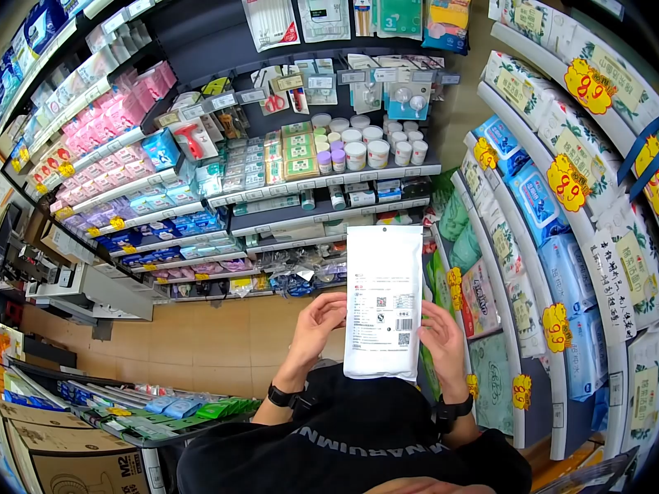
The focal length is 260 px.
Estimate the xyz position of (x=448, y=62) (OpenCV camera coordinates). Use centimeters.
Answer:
(47.5, -72.1, 72.3)

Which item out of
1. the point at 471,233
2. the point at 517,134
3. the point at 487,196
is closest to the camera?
the point at 517,134

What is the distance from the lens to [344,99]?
78.7 cm

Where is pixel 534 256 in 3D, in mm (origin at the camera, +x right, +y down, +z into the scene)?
(451, 22, 426)

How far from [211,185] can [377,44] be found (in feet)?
2.534

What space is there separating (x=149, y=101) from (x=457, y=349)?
39.48 inches

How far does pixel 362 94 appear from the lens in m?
0.721

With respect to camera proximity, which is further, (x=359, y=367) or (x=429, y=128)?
(x=429, y=128)

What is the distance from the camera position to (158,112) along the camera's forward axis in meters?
0.597

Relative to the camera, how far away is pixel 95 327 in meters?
1.597

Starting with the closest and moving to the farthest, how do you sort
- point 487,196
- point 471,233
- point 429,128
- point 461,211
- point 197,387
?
point 487,196, point 471,233, point 461,211, point 429,128, point 197,387

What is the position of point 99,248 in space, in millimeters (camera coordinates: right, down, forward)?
(-1353, 10, 1048)

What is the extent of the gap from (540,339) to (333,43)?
998mm

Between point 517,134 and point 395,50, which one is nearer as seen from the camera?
point 517,134

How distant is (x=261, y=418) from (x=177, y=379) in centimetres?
164.5

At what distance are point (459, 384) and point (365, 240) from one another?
1.036ft

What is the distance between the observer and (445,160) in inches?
42.18

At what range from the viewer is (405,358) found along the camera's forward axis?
1.334ft

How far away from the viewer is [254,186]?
2.830 feet

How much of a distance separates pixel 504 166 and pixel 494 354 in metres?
0.546

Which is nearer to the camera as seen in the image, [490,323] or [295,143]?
[490,323]

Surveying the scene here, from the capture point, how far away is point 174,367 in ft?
5.048

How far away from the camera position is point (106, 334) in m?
1.571
